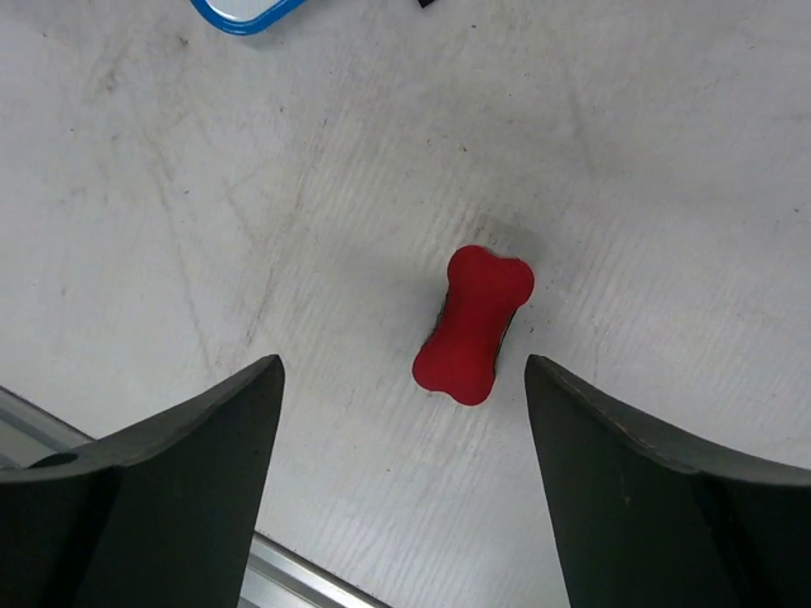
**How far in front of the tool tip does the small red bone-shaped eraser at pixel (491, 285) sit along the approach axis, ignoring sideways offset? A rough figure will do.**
About 7 centimeters along the axis.

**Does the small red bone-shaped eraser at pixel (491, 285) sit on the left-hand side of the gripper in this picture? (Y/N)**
N

